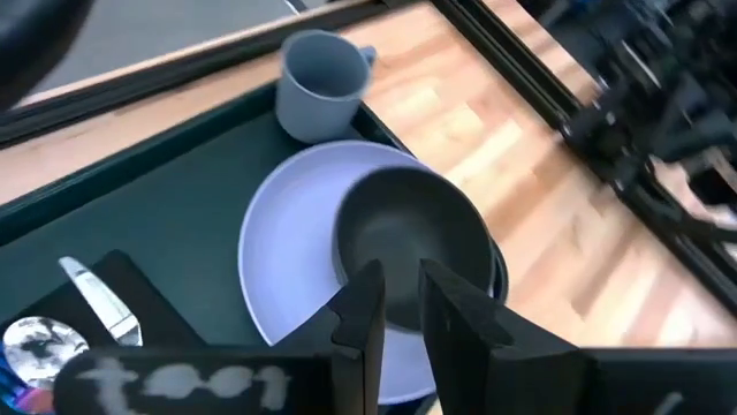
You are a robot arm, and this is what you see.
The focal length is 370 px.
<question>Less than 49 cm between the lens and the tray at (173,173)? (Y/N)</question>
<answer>Y.</answer>
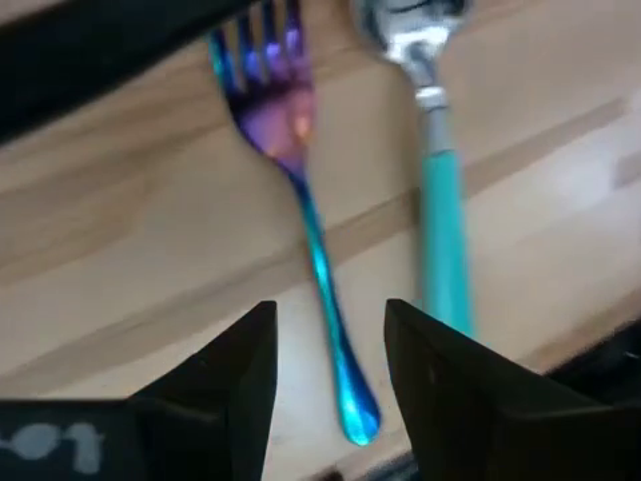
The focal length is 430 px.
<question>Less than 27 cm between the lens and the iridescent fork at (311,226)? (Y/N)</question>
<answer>Y.</answer>
